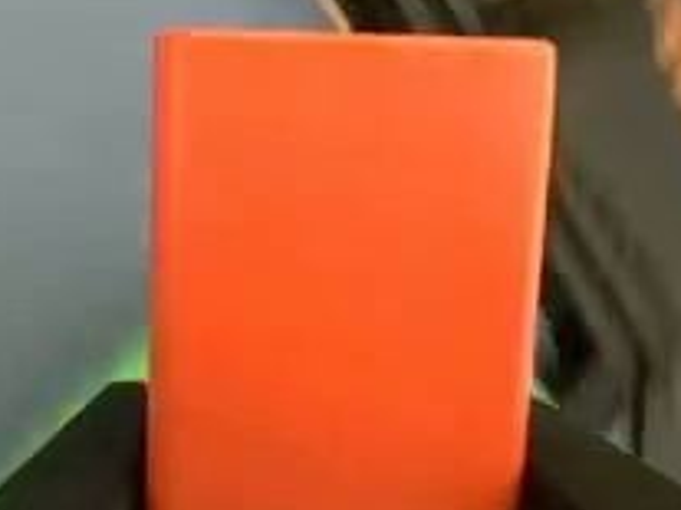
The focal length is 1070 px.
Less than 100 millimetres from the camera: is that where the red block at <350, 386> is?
yes

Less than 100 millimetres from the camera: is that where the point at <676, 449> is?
no

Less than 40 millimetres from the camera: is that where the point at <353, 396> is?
no

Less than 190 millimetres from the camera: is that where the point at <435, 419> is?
yes

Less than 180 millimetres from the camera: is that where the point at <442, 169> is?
yes

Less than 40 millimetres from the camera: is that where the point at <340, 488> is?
no

